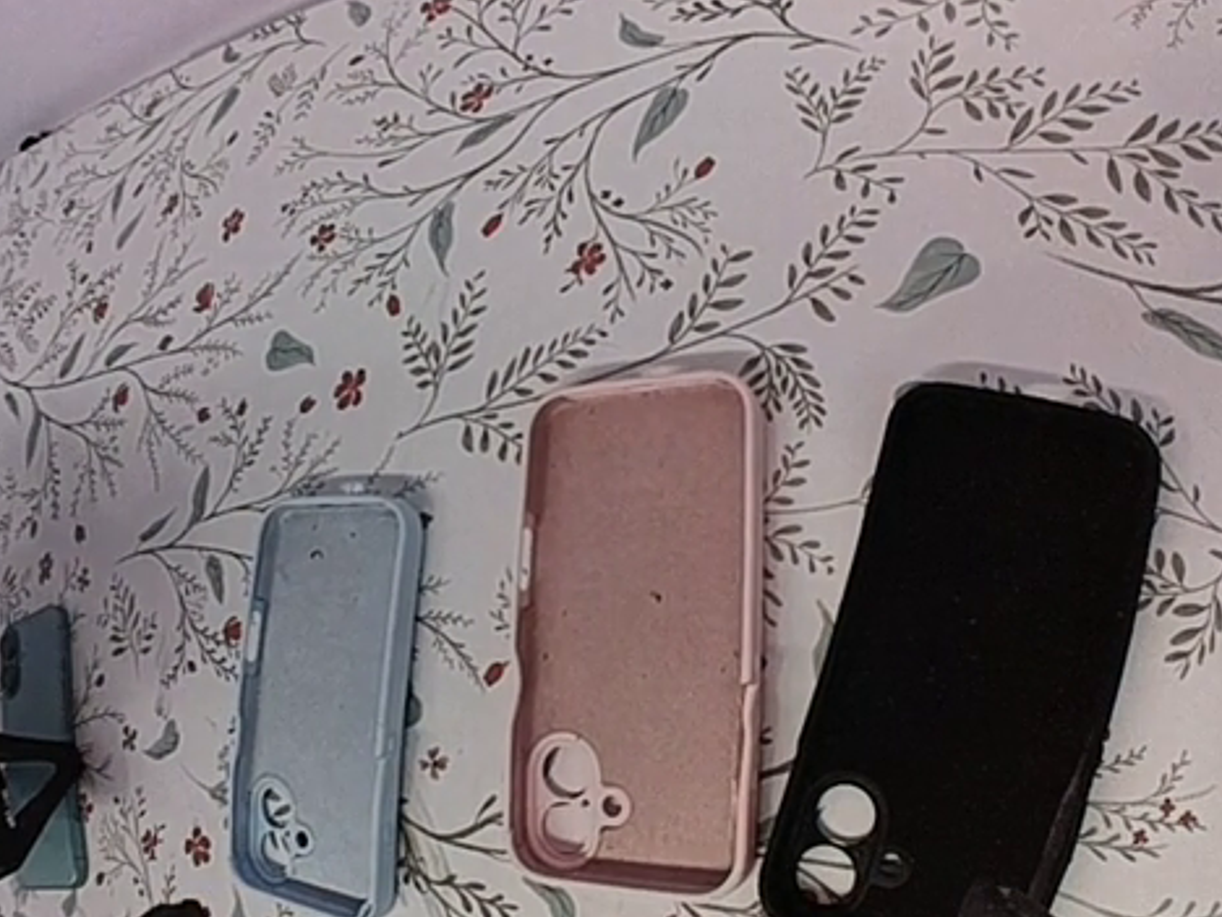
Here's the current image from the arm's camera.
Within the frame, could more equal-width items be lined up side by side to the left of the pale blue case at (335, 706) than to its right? no
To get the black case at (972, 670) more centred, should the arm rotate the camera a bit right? yes
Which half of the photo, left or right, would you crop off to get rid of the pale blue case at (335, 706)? left
